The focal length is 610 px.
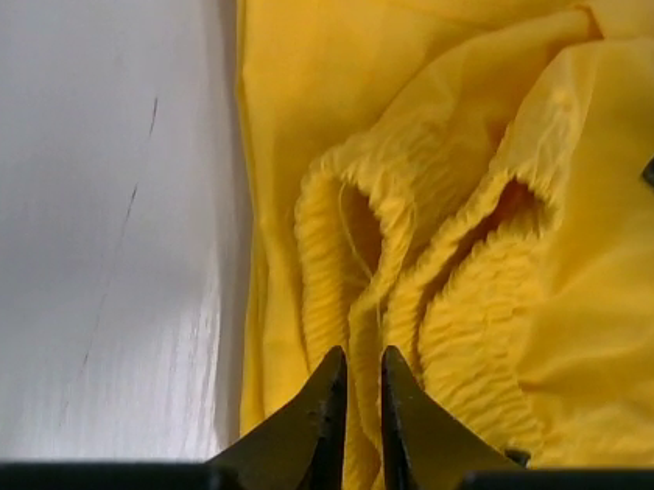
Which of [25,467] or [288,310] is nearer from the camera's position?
[25,467]

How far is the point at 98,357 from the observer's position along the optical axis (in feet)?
0.532

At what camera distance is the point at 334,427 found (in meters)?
0.098

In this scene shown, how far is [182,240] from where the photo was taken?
0.172m

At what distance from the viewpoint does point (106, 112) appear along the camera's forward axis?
0.525 feet

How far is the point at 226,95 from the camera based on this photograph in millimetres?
176

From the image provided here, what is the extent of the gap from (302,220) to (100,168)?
5.4cm

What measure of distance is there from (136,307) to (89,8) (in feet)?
0.252

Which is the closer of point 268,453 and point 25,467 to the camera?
point 25,467

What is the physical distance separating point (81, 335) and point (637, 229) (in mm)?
198

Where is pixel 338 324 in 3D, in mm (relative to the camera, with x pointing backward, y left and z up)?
(-175, -3, -24)

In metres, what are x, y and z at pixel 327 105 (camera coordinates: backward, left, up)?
(-0.179, 0.000, 0.040)

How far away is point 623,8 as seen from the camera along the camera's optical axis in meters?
0.217

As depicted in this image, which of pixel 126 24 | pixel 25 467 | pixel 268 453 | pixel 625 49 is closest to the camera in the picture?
pixel 25 467

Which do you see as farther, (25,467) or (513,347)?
(513,347)

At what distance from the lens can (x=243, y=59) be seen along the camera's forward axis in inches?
6.56

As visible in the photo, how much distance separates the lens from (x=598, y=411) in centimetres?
22.2

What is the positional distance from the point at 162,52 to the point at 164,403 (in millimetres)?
97

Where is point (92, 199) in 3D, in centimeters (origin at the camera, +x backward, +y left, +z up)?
(-16.0, 6.1, 1.1)

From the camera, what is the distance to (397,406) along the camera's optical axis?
3.97 inches

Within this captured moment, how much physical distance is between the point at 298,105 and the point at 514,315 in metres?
0.097

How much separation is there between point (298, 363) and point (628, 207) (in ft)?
0.463

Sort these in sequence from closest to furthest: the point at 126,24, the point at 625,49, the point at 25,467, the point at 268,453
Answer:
the point at 25,467, the point at 268,453, the point at 126,24, the point at 625,49
